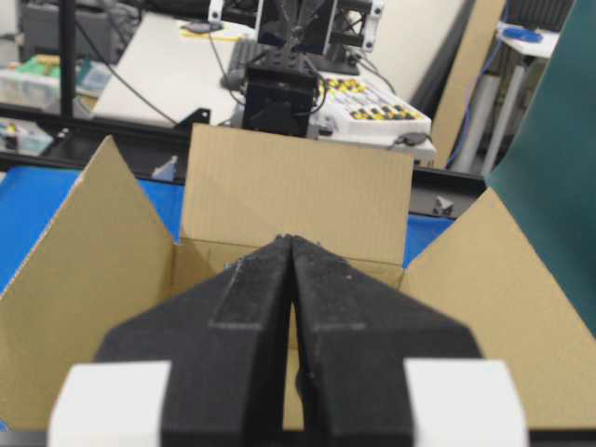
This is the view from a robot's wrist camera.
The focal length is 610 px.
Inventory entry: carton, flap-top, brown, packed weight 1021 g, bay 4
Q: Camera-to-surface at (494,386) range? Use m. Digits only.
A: 0.079
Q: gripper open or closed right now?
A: Closed, fingertips together
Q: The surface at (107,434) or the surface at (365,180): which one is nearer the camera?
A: surface at (107,434)
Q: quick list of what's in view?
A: Open cardboard box, gripper fingers, black robotic hardware, white panel with yellow markings, blue surface
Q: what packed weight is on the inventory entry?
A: The packed weight is listed as 1021 g.
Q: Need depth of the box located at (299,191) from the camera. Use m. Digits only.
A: 0.392
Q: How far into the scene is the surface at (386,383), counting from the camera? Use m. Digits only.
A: 0.080
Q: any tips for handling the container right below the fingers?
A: Go straight down through the middle and keep clear of the raised flaps so they don't get bent or snagged.
